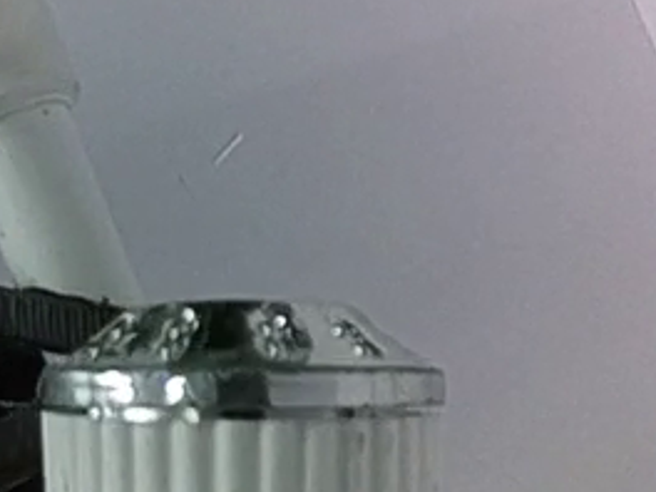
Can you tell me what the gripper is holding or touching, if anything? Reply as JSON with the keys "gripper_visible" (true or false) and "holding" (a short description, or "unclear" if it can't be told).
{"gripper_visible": false, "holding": "unclear"}

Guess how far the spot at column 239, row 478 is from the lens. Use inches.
2.3 inches

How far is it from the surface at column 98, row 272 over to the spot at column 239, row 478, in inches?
4.9 inches

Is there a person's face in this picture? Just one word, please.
No

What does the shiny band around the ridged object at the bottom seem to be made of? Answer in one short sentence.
It seems to be made of polished metal or chrome-coated plastic.

